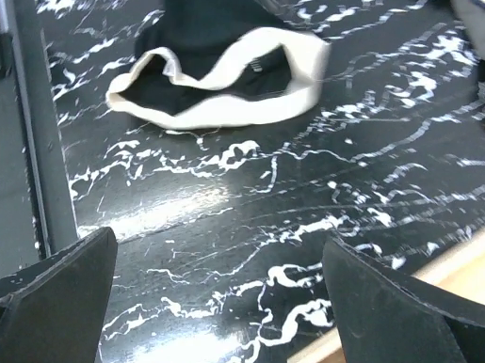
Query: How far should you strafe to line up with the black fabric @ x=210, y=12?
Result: 0.6 cm to the left.
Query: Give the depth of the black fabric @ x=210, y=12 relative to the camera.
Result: 38.9 cm.
